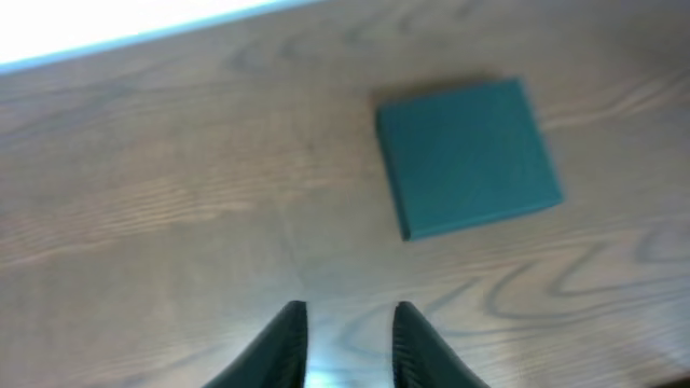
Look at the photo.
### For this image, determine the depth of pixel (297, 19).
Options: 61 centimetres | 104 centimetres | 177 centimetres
61 centimetres

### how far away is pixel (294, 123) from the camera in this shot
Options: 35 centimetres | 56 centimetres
56 centimetres

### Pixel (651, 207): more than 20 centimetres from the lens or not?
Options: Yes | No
Yes

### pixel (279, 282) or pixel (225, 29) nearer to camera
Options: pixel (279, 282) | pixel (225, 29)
pixel (279, 282)

